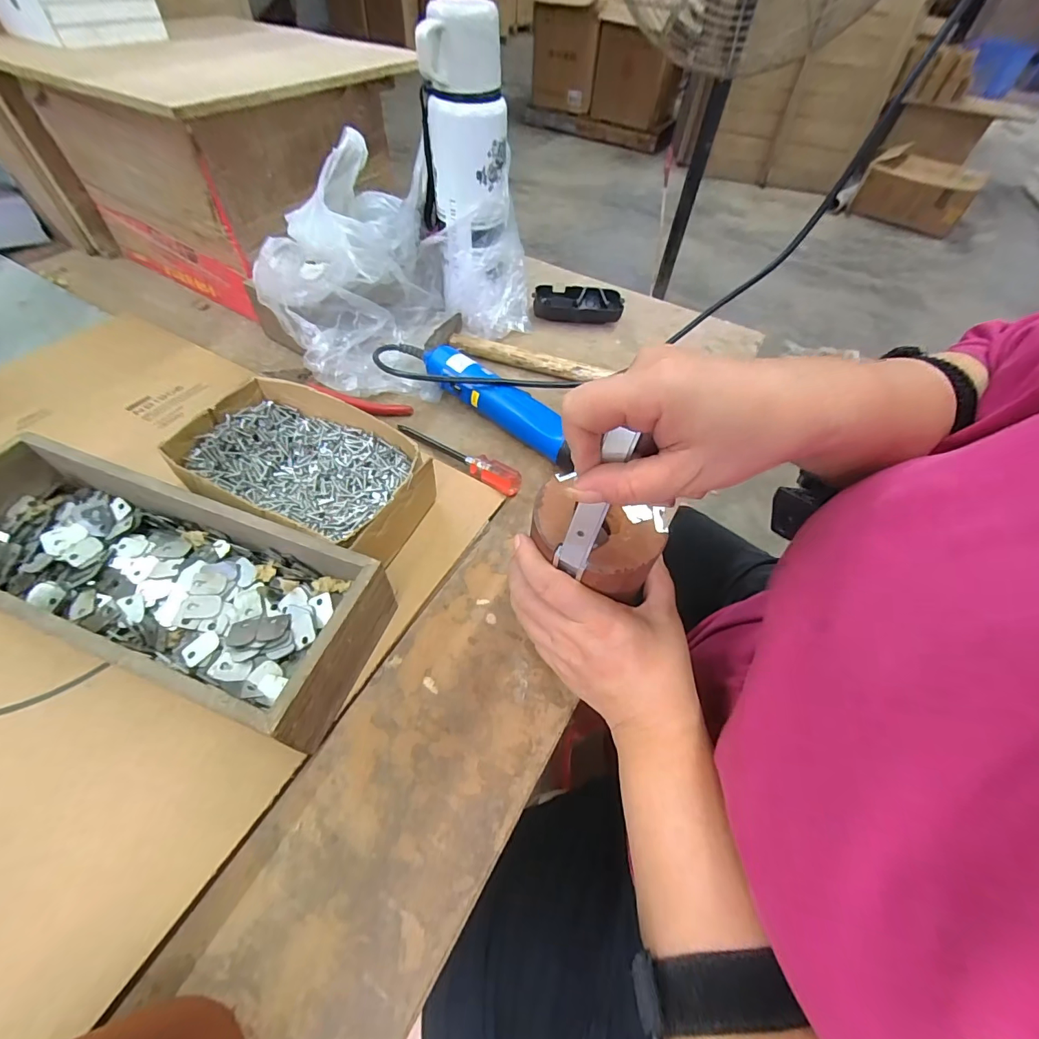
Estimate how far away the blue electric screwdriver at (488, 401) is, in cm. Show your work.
Edges: (424, 351), (570, 453)
Actual span across the line of sight ≈ 17.5 cm
Apparent span = √((570 - 424)² + (453 - 351)²) = 178 px
Focal length ≈ 440 px
Distance from the camera = focal length × actual span / apparent span = 440 × 17.5 / 178 = 43.3 cm
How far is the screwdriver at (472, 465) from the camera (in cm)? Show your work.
Edges: (398, 424), (515, 495)
Actual span across the line of sight ≈ 12.4 cm
Apparent span = √((515 - 398)² + (495 - 424)²) = 137 px
Distance from the camera = focal length × actual span / apparent span = 440 × 12.4 / 137 = 39.8 cm
